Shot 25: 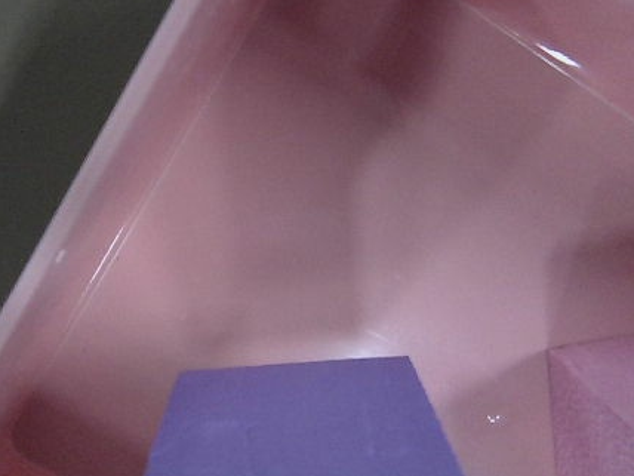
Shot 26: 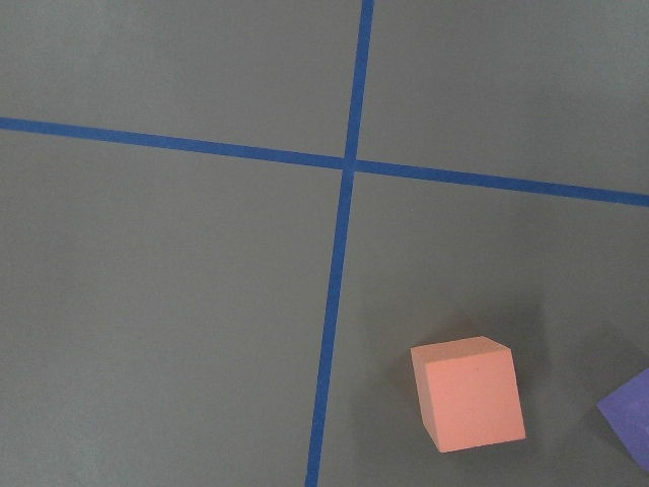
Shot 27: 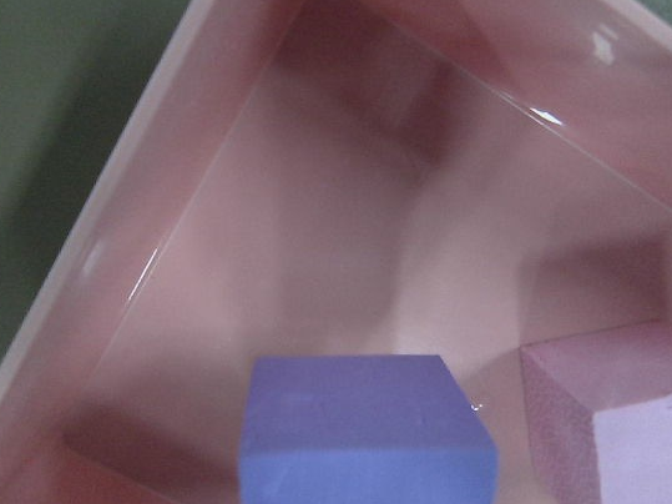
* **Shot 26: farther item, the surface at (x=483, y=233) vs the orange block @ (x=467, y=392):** surface at (x=483, y=233)
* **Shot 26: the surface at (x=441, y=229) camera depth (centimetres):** 38.2
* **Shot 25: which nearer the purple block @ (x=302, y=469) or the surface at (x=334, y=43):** purple block @ (x=302, y=469)
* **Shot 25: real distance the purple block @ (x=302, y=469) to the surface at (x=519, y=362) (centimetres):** 15.5
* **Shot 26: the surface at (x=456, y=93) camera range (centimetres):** 38.5
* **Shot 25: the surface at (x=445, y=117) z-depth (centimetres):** 23.6
